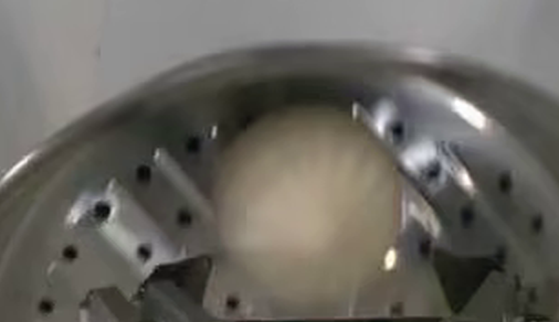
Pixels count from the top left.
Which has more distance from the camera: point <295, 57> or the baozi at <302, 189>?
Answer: the baozi at <302, 189>
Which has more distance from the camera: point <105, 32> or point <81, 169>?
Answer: point <105, 32>
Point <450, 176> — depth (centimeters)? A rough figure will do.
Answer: 26 cm
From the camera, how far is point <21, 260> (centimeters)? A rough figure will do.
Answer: 25 cm
